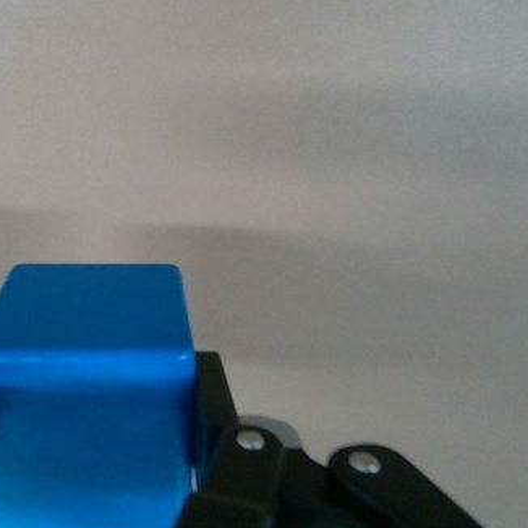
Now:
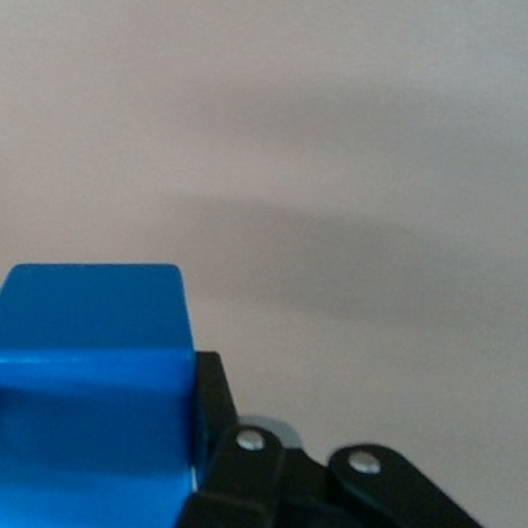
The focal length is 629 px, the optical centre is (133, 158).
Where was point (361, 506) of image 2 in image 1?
on the gripper
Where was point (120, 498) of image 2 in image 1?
moved
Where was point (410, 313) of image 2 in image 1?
[264, 382]
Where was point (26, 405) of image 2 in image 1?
moved
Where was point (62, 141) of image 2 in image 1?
out of view
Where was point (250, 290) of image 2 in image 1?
hidden
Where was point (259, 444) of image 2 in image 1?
on the gripper
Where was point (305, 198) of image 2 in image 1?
[95, 240]
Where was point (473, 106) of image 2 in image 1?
[303, 94]
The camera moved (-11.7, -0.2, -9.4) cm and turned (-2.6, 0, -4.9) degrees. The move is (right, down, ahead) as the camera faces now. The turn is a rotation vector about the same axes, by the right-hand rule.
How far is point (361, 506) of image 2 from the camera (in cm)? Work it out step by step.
Match in image 1: it moves with the camera, so can't triangulate
Depth ~ 9.7 cm
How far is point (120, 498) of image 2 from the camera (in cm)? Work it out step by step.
Match in image 1: it moved, so can't triangulate
Depth ~ 13.8 cm
